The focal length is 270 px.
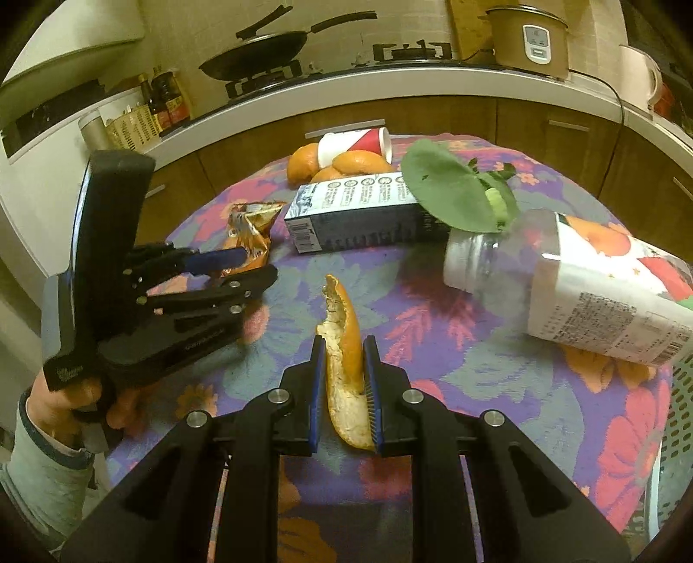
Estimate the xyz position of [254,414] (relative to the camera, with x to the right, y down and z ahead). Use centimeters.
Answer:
(-2.6, 3.8, 6.7)

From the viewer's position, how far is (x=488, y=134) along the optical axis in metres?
0.409

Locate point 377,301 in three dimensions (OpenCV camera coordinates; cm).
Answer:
(2.0, 1.3, 17.4)

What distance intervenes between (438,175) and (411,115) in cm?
36.0

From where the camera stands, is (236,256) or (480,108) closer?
(236,256)

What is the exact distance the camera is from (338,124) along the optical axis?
0.410 metres

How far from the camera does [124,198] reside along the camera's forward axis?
0.074m

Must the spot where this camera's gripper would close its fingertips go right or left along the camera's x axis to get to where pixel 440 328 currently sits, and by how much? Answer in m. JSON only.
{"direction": "right", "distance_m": 0.055}

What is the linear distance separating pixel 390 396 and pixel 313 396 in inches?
0.97

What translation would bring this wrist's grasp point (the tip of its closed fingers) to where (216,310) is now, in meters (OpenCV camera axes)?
(-0.072, -0.021, 0.004)

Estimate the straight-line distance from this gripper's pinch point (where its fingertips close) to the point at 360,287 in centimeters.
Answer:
6.5

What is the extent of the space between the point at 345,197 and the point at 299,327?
10.3 cm

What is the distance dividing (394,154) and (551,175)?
0.681 feet

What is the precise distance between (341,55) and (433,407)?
105.1cm

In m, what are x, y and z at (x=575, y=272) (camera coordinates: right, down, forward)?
(0.107, -0.004, 0.090)

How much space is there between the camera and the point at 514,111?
36.1 centimetres

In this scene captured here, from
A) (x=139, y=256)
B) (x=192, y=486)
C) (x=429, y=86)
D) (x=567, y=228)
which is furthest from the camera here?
(x=429, y=86)

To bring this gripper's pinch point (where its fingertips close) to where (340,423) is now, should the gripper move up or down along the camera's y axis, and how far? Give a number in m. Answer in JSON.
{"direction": "down", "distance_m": 0.023}

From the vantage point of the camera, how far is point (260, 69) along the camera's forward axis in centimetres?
51.2

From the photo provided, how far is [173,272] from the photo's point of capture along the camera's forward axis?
172 mm

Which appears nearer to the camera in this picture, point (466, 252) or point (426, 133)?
point (466, 252)

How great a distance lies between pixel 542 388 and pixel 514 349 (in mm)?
30

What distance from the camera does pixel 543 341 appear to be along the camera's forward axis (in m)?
0.124

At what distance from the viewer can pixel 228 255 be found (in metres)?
0.194

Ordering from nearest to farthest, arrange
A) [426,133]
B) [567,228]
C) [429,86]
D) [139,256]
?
[567,228] < [139,256] < [429,86] < [426,133]

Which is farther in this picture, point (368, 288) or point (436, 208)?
point (368, 288)

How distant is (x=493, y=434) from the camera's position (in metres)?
0.058
